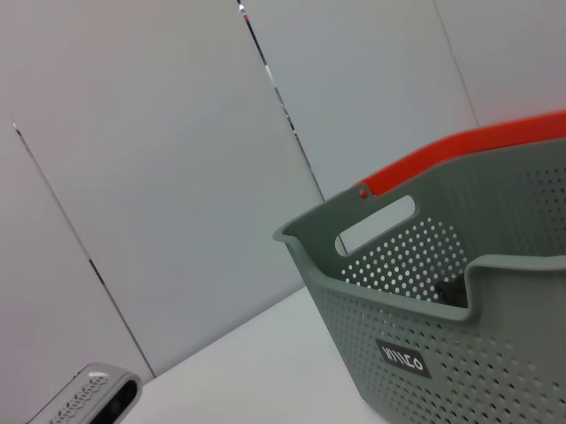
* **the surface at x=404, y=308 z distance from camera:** 34.2 cm.
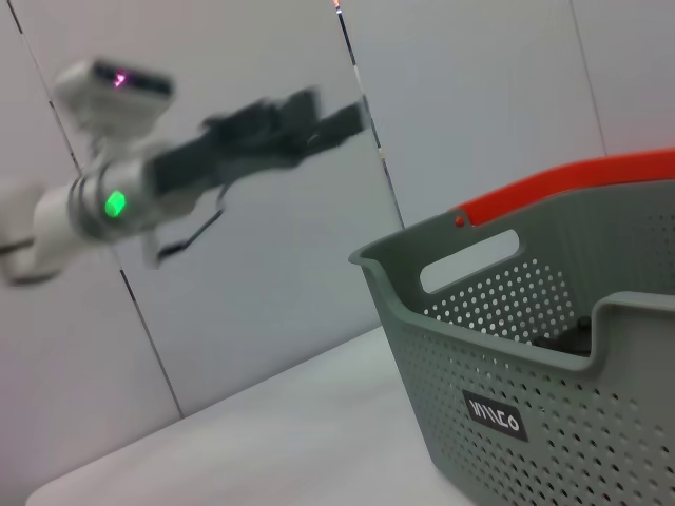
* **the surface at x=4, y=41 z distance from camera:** 75.7 cm.
